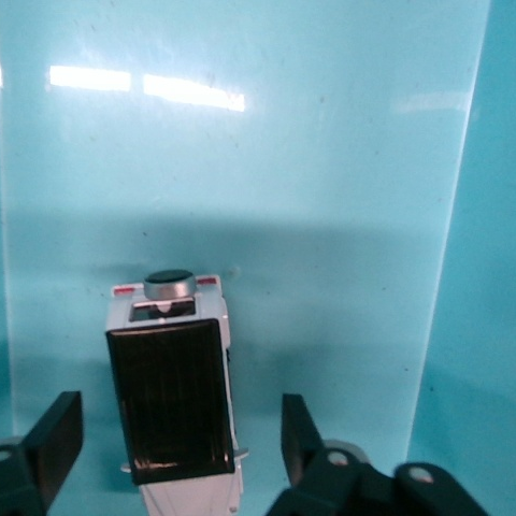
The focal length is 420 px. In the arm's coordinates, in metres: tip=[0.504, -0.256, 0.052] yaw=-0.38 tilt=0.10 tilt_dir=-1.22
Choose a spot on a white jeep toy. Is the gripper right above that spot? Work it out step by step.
White jeep toy: pixel (175, 403)
Going straight down, the gripper lands at: (184, 411)
Offset right in the image ≈ -0.003 m
Offset up in the image ≈ 0.005 m
Image right, in the arm's axes = (cos(yaw), sin(yaw)) = (cos(-0.38), sin(-0.38)) = (0.929, -0.371)
Image up, in the arm's axes = (-sin(yaw), cos(yaw)) = (0.371, 0.929)
Move = offset right * image right + offset up * image up = -0.003 * (0.929, -0.371) + 0.005 * (0.371, 0.929) = (-0.001, 0.006) m
Target = tip + move = (0.504, -0.256) + (-0.001, 0.006) = (0.503, -0.250) m
Length of the move = sqrt((-0.001)^2 + 0.006^2) = 0.006 m
Lined up (within 0.02 m)? 0.006 < 0.02, so yes
